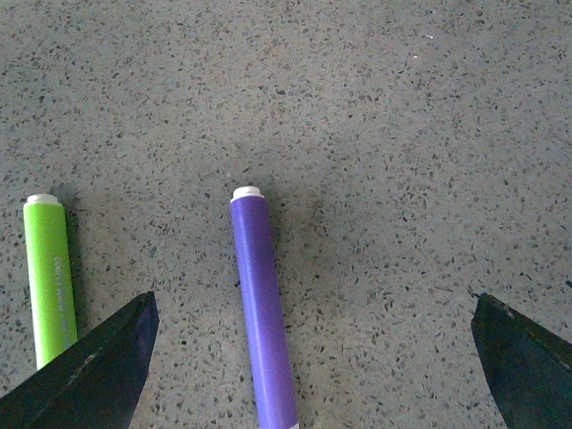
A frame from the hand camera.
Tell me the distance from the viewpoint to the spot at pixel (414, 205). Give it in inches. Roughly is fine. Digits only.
7
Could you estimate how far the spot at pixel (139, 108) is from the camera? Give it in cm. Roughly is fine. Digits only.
19
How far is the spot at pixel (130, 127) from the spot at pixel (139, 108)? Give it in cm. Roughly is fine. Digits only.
1
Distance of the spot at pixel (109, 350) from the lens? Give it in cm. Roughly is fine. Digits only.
7
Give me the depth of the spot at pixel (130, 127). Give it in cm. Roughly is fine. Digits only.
19
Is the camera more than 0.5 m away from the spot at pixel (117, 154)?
no
